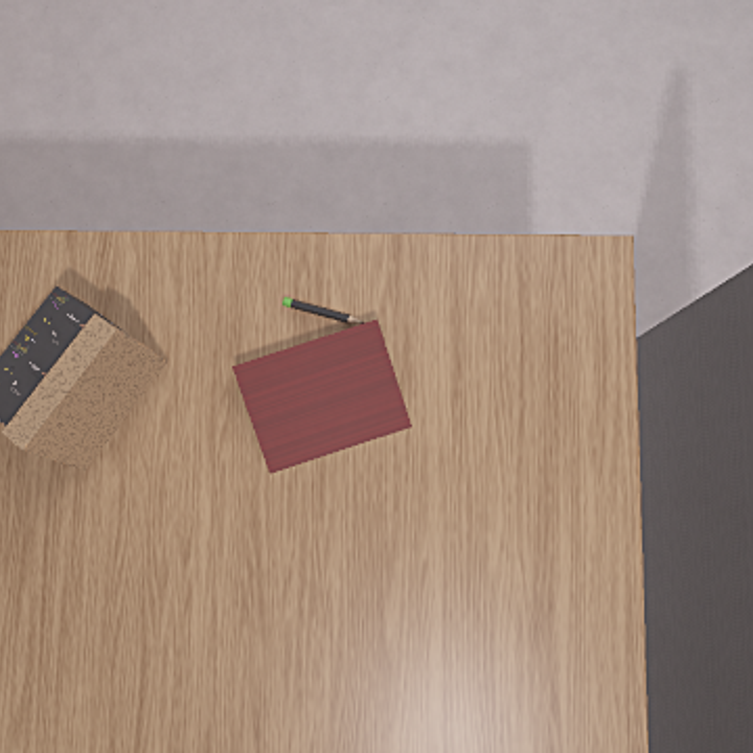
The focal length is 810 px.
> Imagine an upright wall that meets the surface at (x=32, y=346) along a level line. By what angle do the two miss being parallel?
90 deg.
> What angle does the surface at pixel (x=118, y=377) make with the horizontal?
74 deg.
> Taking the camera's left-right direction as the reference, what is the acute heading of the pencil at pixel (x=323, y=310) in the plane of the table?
16 deg.
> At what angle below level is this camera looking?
82 deg.
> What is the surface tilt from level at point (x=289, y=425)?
16 deg.
